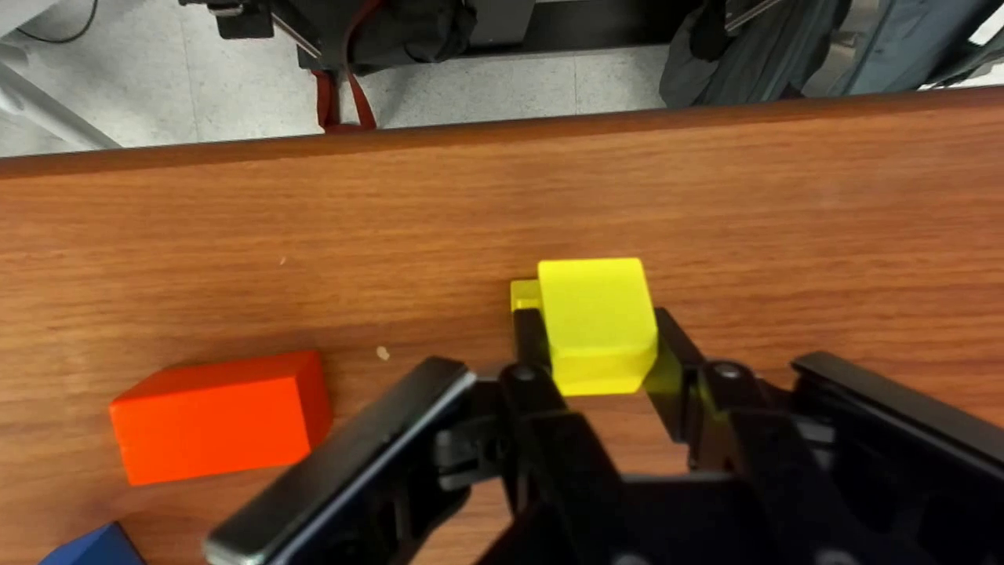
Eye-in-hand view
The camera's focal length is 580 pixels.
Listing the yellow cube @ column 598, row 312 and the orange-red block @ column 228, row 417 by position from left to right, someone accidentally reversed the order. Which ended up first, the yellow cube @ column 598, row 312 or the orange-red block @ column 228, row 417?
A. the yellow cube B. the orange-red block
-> A
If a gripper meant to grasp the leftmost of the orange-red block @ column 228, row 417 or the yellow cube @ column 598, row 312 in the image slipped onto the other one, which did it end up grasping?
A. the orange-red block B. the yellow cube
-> B
